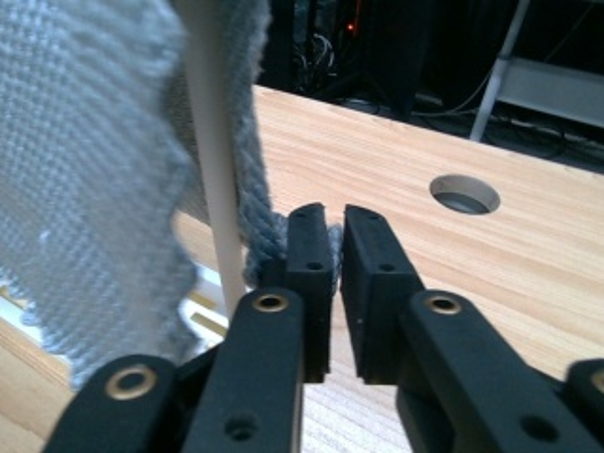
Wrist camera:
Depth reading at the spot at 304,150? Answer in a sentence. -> Relative to the camera, the spot at 304,150 sits at a depth of 337 millimetres.
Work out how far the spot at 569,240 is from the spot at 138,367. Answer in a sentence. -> The direct distance between the spot at 569,240 and the spot at 138,367 works out to 282 millimetres.
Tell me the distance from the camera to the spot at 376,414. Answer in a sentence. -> Along the camera's viewing axis, the spot at 376,414 is 173 millimetres out.
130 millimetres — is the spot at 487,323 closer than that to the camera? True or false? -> True
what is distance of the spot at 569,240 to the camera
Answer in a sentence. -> The distance between the lens and the spot at 569,240 is 263 millimetres.
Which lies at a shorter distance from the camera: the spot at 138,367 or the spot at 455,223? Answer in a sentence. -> Out of the spot at 138,367 and the spot at 455,223, closest to the camera is the spot at 138,367.
